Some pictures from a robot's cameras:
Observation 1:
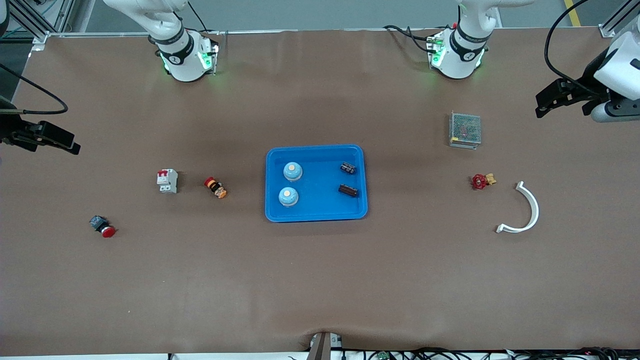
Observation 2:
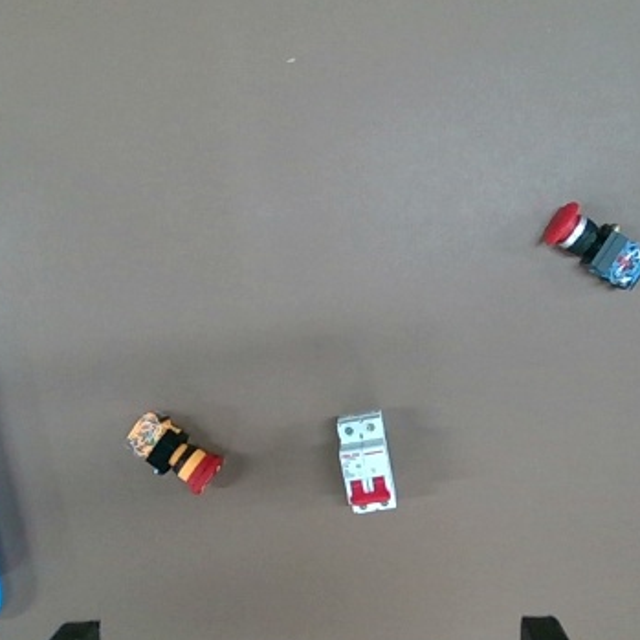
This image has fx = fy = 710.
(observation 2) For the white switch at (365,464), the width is 3.7 cm.
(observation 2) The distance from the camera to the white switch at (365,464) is 55.0 cm.
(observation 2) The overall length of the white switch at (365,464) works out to 7.7 cm.
